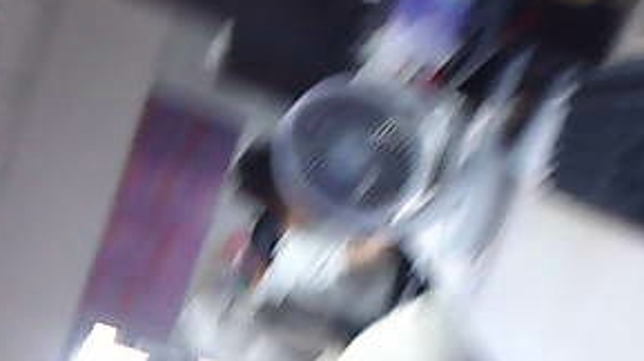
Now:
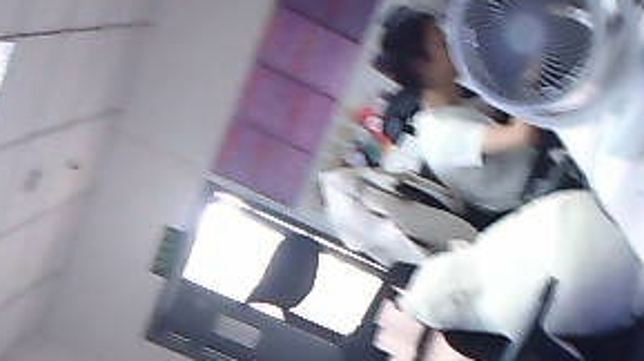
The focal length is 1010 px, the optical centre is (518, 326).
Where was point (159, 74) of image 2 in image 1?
[15, 224]
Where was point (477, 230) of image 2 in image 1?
[348, 341]
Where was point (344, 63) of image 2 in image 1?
[207, 199]
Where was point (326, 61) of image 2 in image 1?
[188, 199]
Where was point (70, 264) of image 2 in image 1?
out of view
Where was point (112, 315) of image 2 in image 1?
out of view
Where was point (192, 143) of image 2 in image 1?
[55, 289]
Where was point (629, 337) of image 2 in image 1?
out of view
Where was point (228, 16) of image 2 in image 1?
[83, 161]
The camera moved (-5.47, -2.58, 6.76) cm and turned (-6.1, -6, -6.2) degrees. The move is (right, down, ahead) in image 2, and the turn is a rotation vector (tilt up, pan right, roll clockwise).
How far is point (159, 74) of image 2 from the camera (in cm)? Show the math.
Match in image 1: (15, 224)
Lens distortion: small
With the camera's turn undone = (15, 224) rotated by (6.1, 6, 6.2) degrees = (152, 74)
Parallax in x = 152 − 159 = -7 px, too small to triangulate
Depth ≈ 541.4 cm
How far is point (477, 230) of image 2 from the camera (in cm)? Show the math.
Match in image 1: (348, 341)
Lens distortion: small
With the camera's turn undone = (348, 341) rotated by (6.1, 6, 6.2) degrees = (460, 221)
Parallax in x = 460 − 477 = -17 px
Pixels from centre = 460 − 518 = -58 px
Depth = (focal length × move right − pixels from centre × move ahead) / parallax = (1010 × (-5.47) − (-58) × 6.76) / (-17) = (-5524.7 − (-392.08)) / (-17) = -5132.62 / (-17) = 301.9 cm
